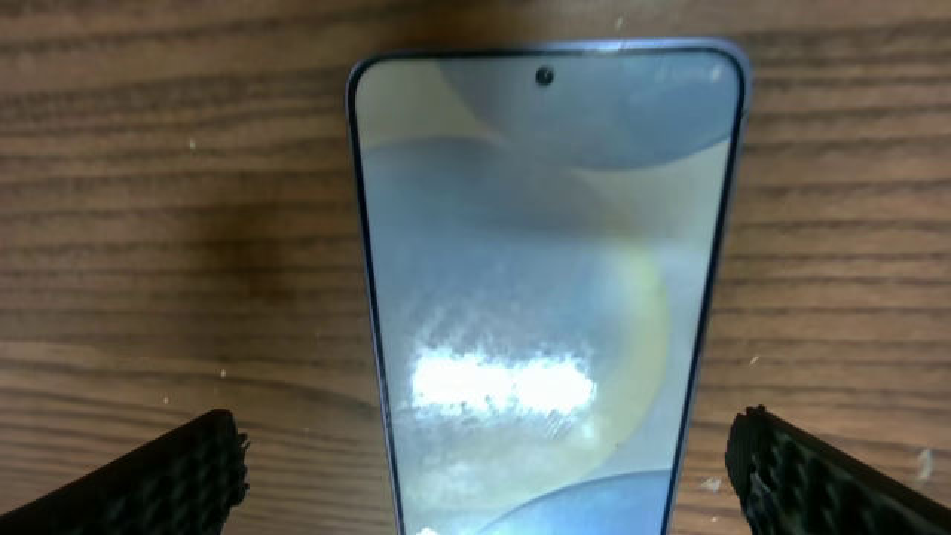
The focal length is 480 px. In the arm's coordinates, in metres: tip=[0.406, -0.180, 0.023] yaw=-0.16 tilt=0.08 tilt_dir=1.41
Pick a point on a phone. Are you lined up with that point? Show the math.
Phone: pixel (546, 153)
Where the gripper would land: (472, 385)
Gap right in the picture ≈ 0.014 m
Gap up in the picture ≈ 0.053 m
Picture right, in the arm's axes = (cos(yaw), sin(yaw)) = (cos(-0.16), sin(-0.16)) = (0.987, -0.159)
Picture up, in the arm's axes = (-sin(yaw), cos(yaw)) = (0.159, 0.987)
Move = gap right × picture right + gap up × picture up = 0.014 × (0.987, -0.159) + 0.053 × (0.159, 0.987) = (0.022, 0.050) m
Goal = tip + move = (0.406, -0.180) + (0.022, 0.050) = (0.428, -0.130) m
Distance to move = √(0.022² + 0.050²) = 0.055 m
Lined up (within 0.02 m)? 0.055 ≥ 0.02, so no
